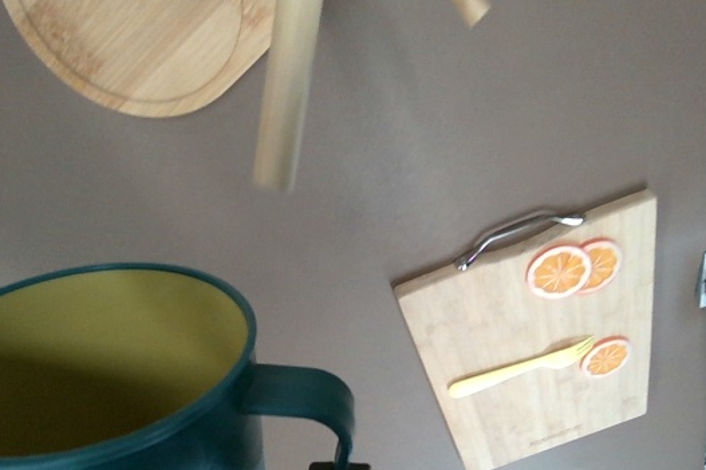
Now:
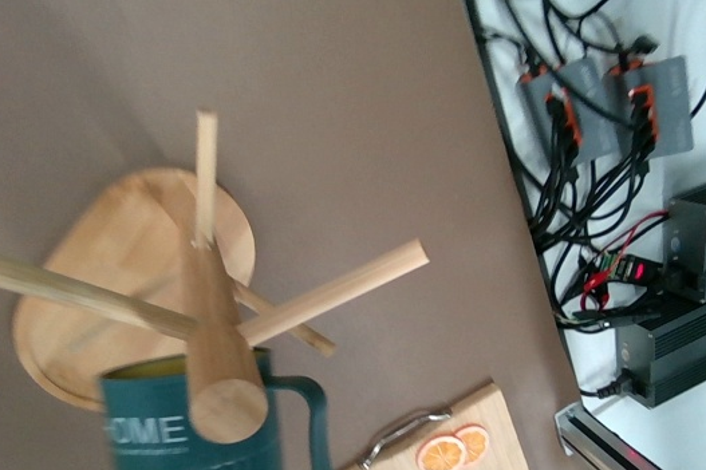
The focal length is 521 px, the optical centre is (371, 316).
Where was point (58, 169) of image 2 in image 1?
out of view
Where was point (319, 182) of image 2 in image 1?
out of view
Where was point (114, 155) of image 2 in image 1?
out of view
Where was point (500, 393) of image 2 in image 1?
[654, 203]
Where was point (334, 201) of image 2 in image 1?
out of view
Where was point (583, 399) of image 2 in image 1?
out of view
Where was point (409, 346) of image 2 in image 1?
[557, 110]
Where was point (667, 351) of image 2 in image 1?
out of view
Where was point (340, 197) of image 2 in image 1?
out of view
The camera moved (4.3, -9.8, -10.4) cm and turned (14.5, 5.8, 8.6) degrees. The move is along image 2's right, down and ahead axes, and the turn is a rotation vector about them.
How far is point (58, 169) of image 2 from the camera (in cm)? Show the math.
In image 1: out of view, so can't triangulate
Estimated depth ~ 37.1 cm
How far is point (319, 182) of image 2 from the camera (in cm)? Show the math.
In image 1: out of view, so can't triangulate
Estimated depth ~ 44.0 cm
